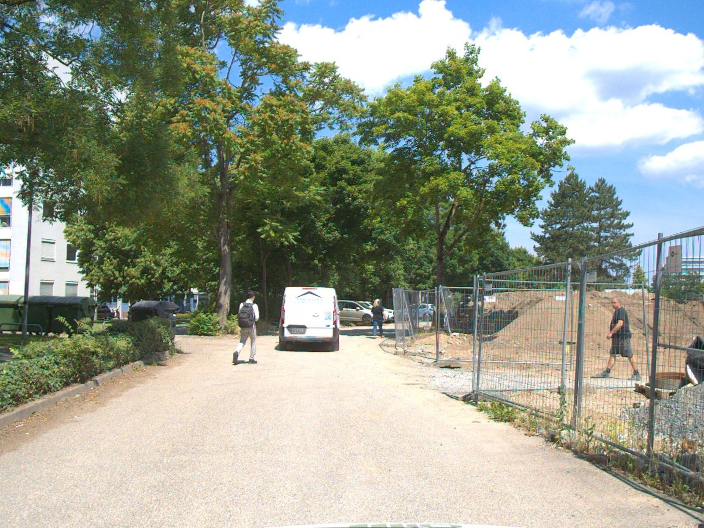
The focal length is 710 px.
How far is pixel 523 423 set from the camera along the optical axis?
891 centimetres

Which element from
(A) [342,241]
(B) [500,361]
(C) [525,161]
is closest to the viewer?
(B) [500,361]

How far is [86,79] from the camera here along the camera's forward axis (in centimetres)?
1209

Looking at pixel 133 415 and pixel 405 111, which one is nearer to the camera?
pixel 133 415

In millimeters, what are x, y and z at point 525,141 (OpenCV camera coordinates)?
(7164, -4851, 29249)

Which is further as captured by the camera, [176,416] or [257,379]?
[257,379]

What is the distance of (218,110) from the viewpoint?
25971 millimetres

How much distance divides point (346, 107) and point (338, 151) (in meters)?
11.8

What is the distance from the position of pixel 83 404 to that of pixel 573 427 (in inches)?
257

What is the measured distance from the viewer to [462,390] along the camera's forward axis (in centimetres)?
1335

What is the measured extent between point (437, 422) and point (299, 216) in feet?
80.9

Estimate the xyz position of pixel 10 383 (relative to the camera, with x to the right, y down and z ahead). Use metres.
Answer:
(-4.05, 1.36, 8.52)

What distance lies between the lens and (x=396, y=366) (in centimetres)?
1802

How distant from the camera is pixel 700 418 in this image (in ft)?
30.6

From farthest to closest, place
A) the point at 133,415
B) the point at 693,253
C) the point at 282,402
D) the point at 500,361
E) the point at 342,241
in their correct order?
the point at 342,241
the point at 500,361
the point at 282,402
the point at 133,415
the point at 693,253

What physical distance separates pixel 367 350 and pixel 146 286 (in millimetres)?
23057

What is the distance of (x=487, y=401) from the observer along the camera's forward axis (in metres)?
11.5

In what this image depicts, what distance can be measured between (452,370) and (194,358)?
6.80 meters

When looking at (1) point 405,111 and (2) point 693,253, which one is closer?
(2) point 693,253

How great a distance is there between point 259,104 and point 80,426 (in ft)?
68.5

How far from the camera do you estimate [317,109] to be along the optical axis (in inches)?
1290

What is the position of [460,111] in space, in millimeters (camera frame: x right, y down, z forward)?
(4509, -6048, 29457)

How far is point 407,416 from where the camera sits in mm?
9792
